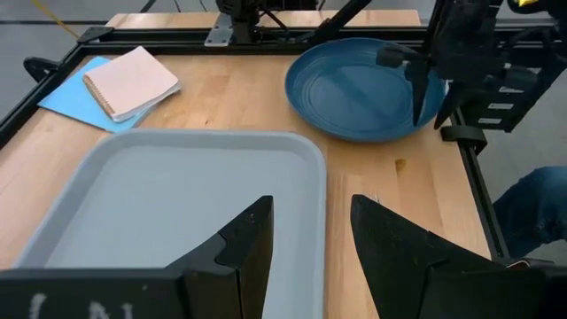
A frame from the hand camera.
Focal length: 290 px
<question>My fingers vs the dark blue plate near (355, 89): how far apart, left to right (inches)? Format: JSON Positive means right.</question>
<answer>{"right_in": 4.2}</answer>
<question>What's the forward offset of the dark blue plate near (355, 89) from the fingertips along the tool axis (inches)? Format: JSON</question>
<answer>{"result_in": 16.0}</answer>
